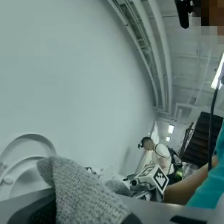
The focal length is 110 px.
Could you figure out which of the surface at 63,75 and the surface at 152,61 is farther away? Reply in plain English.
The surface at 152,61, it's more distant.
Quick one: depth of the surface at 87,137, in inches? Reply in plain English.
It's about 44.8 inches away.
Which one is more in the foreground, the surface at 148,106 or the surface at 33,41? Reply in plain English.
The surface at 33,41, by the look of it.
